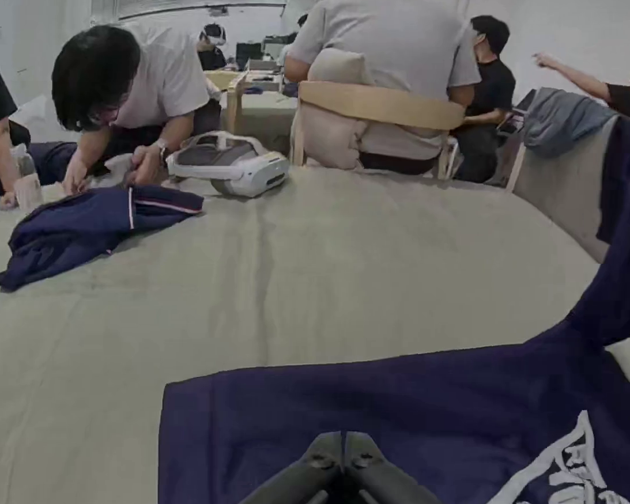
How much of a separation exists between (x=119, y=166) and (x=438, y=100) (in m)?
0.86

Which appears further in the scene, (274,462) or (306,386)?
(306,386)

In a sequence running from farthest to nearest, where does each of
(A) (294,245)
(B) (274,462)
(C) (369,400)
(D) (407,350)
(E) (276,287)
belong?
(A) (294,245) > (E) (276,287) > (D) (407,350) > (C) (369,400) > (B) (274,462)

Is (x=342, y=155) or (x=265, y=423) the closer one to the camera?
(x=265, y=423)

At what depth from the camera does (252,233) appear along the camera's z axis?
21.97 inches

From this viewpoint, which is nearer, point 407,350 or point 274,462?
point 274,462

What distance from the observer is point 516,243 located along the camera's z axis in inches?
25.32

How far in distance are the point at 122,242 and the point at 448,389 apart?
21.44 inches

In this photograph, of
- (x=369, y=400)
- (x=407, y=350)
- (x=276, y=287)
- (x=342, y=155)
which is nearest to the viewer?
(x=369, y=400)

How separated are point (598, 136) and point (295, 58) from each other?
900 millimetres

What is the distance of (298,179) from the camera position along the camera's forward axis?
822 millimetres

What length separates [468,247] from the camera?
0.59m

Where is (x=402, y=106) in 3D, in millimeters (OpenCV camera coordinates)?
(226, -404, 826)

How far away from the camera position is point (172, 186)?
731 mm

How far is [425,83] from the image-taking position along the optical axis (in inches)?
33.55

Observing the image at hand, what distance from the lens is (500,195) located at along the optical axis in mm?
943

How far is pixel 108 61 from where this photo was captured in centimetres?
55.7

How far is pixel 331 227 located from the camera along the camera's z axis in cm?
60.2

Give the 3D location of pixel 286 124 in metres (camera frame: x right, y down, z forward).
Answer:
(-0.174, -0.762, 1.868)

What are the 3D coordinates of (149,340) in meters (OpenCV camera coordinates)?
(-0.193, 0.096, 0.339)

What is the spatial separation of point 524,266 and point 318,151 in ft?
2.22

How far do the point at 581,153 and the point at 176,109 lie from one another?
44.25 inches

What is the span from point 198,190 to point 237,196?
100mm
